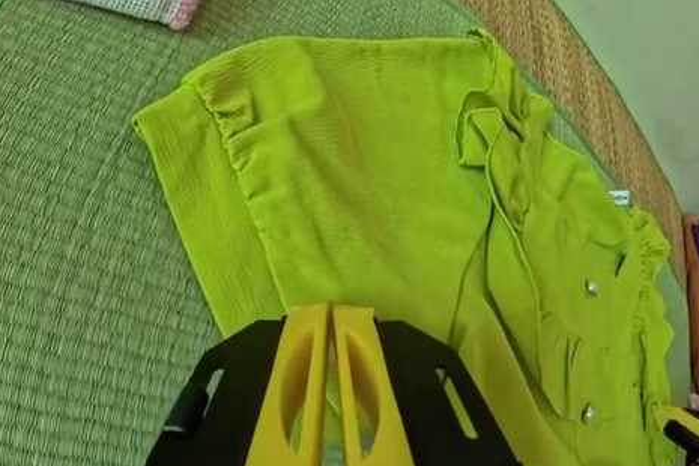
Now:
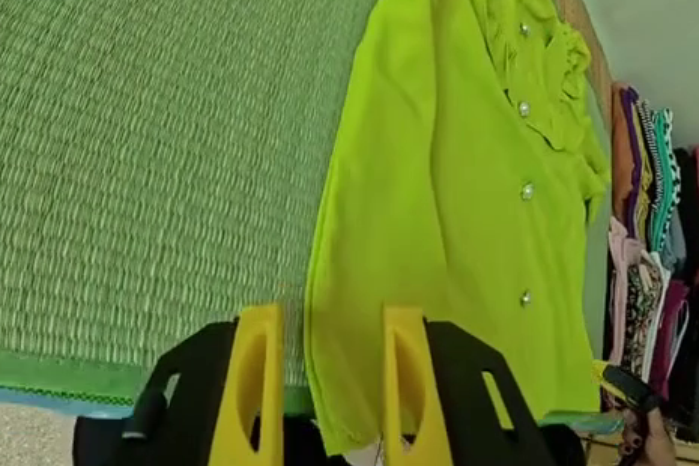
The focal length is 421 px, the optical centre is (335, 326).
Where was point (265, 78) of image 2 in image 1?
out of view
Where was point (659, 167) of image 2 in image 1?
out of view
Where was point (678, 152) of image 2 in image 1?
out of view
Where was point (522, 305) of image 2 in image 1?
out of view
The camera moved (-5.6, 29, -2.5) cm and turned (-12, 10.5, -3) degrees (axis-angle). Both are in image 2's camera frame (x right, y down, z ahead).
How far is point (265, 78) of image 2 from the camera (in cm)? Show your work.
Same point in image 1: out of view, so can't triangulate
Depth ≈ 21.3 cm
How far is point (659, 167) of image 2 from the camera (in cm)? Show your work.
Same point in image 1: out of view, so can't triangulate
Depth ≈ 85.5 cm
